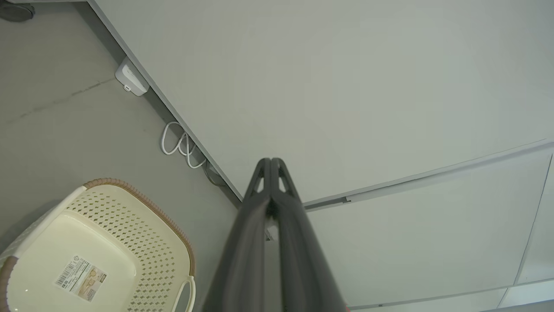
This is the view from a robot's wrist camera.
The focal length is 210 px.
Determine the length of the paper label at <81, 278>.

0.077 m

